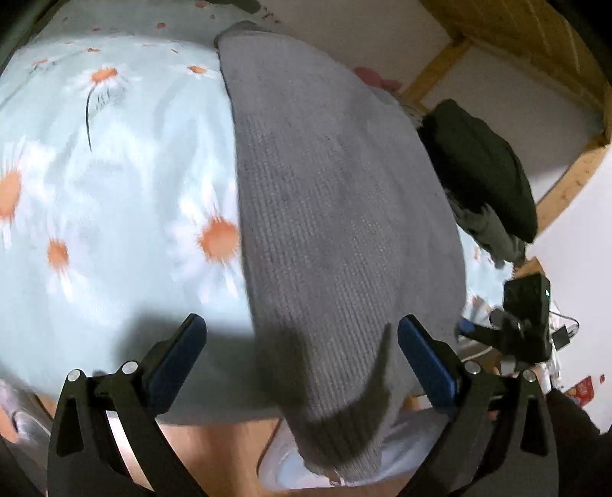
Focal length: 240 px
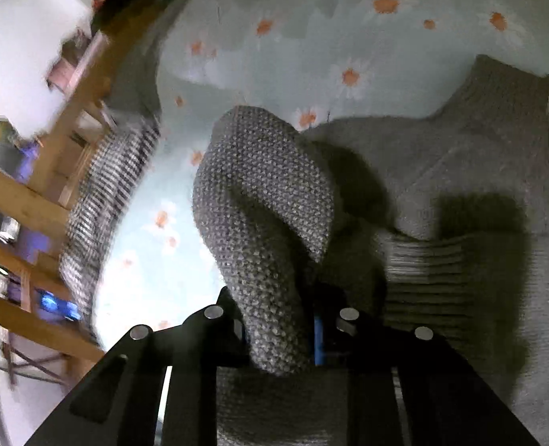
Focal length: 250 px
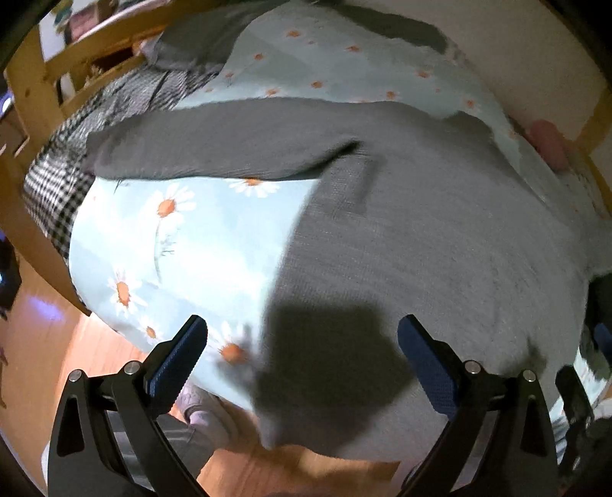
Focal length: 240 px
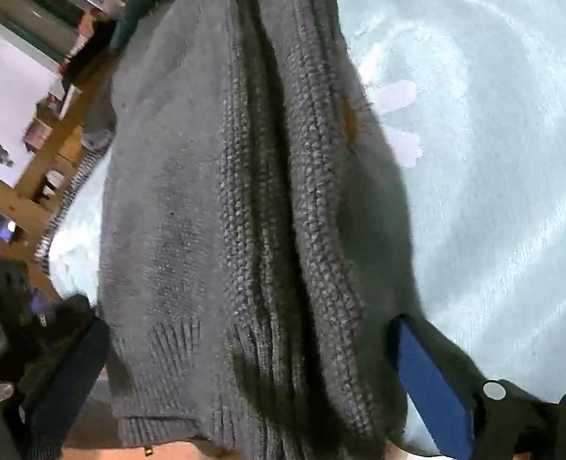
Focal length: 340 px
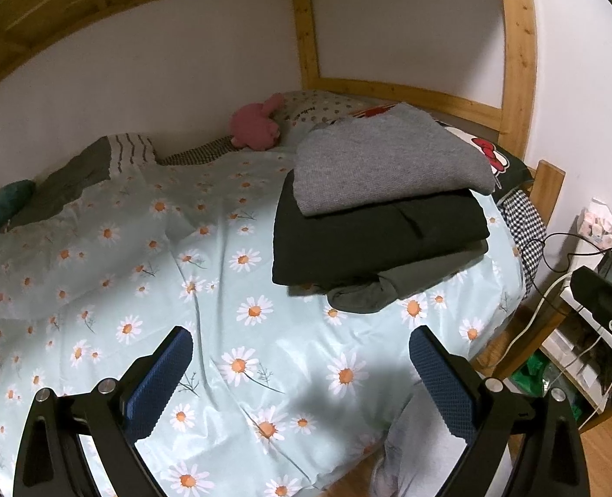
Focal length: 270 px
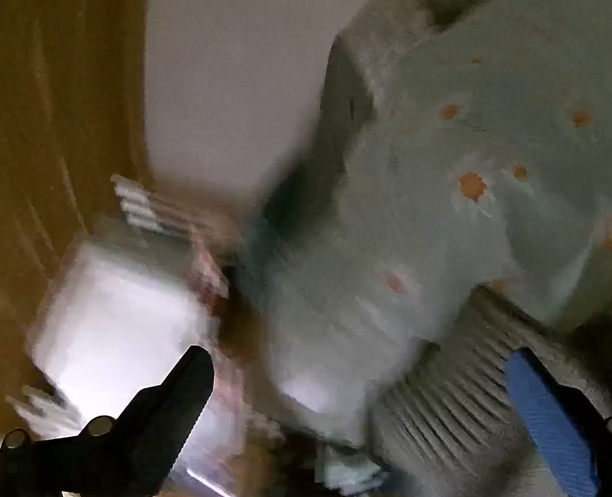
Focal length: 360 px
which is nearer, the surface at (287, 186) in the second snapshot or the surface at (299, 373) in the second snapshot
the surface at (299, 373) in the second snapshot

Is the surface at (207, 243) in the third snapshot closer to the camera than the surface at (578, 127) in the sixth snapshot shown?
yes

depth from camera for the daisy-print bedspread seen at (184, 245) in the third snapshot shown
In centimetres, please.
roughly 20.0 centimeters

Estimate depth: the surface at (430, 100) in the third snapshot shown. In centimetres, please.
roughly 34.3 centimeters

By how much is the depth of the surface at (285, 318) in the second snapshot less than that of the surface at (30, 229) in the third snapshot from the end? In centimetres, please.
84.5 centimeters

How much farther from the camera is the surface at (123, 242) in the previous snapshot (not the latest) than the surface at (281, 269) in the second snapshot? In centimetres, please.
49.8 centimeters

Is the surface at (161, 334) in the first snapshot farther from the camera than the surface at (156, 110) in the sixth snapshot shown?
no

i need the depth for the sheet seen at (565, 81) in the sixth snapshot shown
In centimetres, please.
roughly 27.9 centimeters

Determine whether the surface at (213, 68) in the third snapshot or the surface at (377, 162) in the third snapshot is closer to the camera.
the surface at (377, 162) in the third snapshot

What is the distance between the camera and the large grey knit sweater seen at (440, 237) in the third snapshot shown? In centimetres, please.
roughly 22.6 centimeters

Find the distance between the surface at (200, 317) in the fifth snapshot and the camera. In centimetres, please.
roughly 45.7 centimeters

